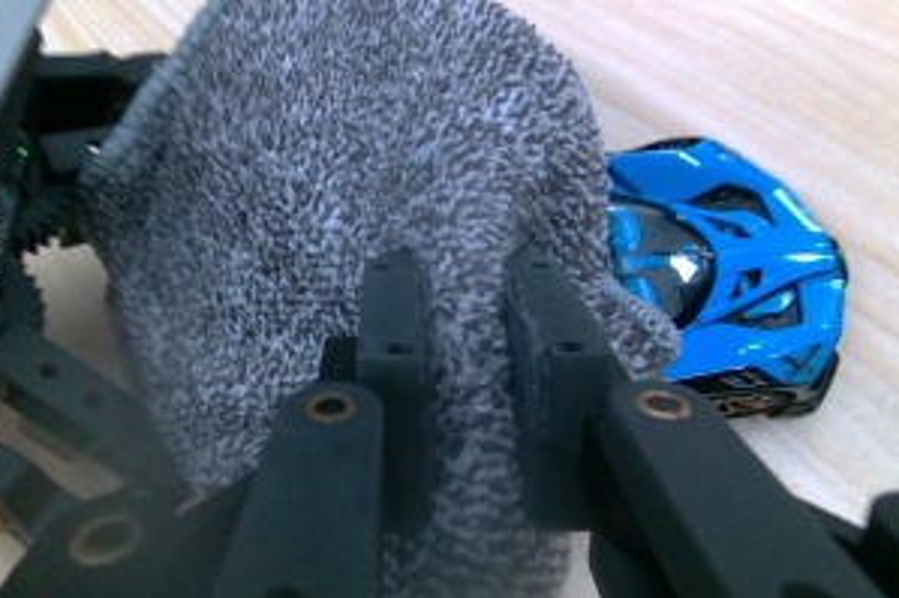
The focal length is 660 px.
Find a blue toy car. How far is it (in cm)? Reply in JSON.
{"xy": [732, 271], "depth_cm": 15.0}
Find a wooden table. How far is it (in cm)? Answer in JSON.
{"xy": [846, 25], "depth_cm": 19.7}
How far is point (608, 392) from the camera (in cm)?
7.3
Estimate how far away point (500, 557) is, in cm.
8.0
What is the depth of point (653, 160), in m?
0.162
